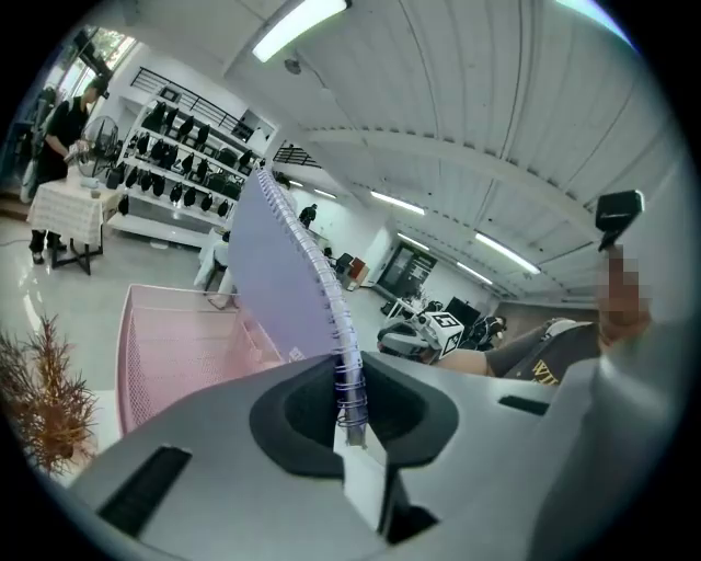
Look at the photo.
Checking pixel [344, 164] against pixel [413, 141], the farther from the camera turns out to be pixel [344, 164].
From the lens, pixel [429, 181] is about 233cm away.
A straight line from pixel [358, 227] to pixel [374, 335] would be 349cm long.
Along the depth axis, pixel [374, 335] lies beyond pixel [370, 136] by 140cm.
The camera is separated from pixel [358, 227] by 531cm.
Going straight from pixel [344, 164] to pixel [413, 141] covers 226cm.
